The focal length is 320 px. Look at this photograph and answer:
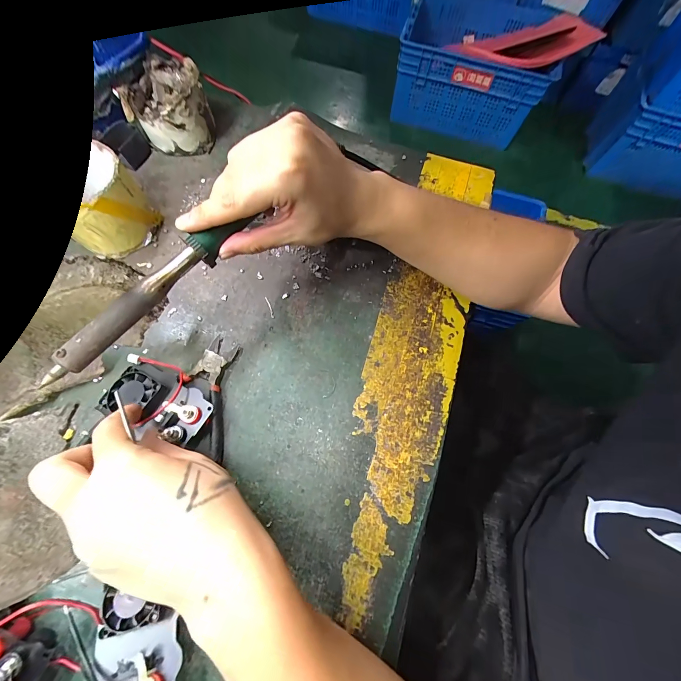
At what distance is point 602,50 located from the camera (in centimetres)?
118.6

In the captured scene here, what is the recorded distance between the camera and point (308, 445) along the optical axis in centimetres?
29.2

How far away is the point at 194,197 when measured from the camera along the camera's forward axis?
1.225ft

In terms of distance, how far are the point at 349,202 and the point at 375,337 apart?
0.140 metres

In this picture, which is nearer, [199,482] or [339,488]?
[199,482]

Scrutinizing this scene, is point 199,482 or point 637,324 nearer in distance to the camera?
point 199,482

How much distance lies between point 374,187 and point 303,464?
0.240 metres

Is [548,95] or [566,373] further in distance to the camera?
[548,95]

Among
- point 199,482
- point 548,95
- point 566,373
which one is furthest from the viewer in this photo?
point 548,95

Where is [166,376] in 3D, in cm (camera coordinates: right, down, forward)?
(-15.9, 3.3, 29.5)

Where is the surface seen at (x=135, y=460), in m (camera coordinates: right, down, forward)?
(-0.117, 0.068, 0.184)

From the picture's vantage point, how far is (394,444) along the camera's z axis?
29.4 centimetres

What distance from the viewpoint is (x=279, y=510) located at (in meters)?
0.273

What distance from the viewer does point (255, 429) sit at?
0.294 metres

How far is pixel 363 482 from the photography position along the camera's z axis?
0.283 metres

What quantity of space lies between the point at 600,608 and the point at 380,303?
275 millimetres

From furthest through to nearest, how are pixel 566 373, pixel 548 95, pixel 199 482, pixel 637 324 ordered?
pixel 548 95 > pixel 566 373 > pixel 637 324 > pixel 199 482

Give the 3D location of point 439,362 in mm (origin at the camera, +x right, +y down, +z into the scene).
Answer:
(99, 22, 320)

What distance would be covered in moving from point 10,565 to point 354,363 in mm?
268

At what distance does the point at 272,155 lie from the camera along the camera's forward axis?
0.211 m

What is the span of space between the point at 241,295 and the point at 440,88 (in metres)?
1.392

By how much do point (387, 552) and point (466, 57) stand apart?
1476mm

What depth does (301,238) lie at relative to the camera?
0.251m
